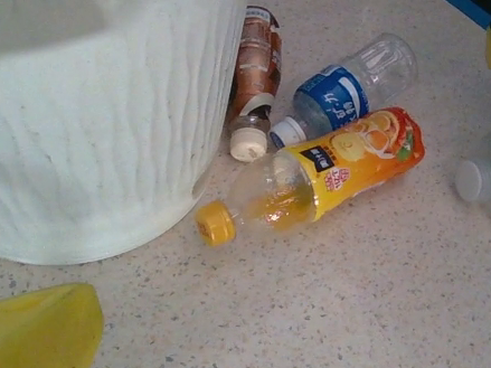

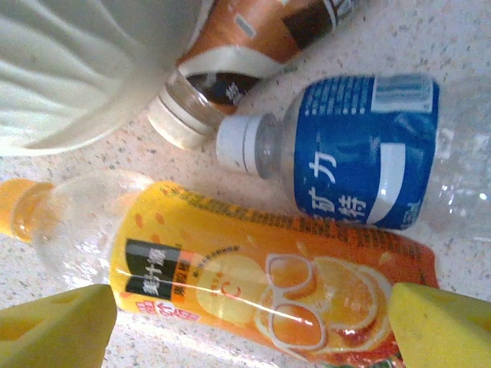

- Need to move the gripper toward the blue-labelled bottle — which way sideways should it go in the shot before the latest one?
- Right
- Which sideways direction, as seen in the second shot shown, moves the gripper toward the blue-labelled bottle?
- Right
